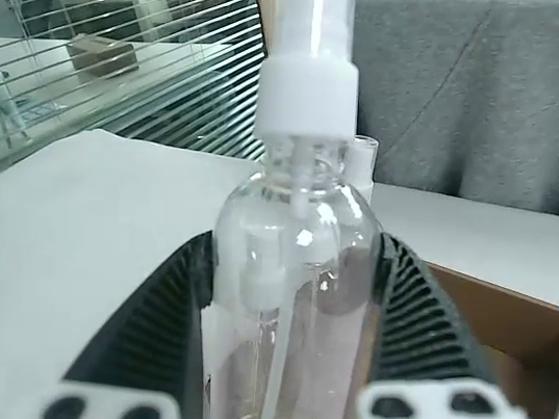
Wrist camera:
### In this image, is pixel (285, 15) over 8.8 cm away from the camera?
Yep.

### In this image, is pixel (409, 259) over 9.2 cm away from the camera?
Yep.

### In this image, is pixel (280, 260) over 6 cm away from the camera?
Yep.

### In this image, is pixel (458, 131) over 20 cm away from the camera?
Yep.

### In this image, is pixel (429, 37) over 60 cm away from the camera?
Nope.

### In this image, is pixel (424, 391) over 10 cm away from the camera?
Nope.

